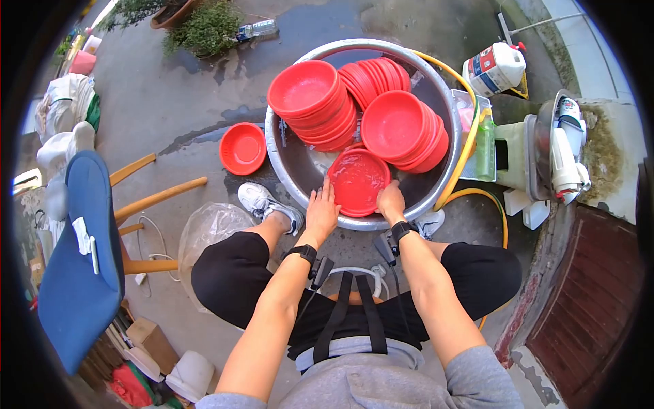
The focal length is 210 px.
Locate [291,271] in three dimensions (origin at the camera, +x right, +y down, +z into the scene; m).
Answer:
(-0.069, 0.103, 0.341)

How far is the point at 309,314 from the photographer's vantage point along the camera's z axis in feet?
1.465

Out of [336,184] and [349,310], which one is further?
[336,184]

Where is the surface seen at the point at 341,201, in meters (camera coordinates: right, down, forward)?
(0.024, -0.028, 0.576)

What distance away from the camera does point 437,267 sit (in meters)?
0.301

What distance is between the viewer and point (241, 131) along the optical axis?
2.029 ft

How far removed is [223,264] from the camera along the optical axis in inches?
11.50

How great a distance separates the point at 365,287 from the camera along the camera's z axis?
0.542 meters

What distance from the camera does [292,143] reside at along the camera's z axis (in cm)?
54.0

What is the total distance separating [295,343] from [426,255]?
0.353 metres

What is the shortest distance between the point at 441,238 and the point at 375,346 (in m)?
0.528

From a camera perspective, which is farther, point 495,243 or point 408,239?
point 495,243

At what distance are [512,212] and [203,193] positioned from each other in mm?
1291

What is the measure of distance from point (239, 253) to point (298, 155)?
12.56 inches

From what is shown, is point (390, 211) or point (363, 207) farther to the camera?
point (363, 207)

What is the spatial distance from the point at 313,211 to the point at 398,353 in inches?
15.32

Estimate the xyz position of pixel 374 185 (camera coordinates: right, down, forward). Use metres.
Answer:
(0.114, -0.069, 0.563)

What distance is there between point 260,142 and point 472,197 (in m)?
0.817

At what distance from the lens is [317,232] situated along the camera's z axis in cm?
45.8

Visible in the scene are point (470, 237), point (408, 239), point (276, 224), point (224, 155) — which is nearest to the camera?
point (408, 239)

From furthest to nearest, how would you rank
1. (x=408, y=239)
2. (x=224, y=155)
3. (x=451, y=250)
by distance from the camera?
1. (x=224, y=155)
2. (x=451, y=250)
3. (x=408, y=239)

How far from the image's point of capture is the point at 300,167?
56.4cm

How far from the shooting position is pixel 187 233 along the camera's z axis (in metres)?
0.614
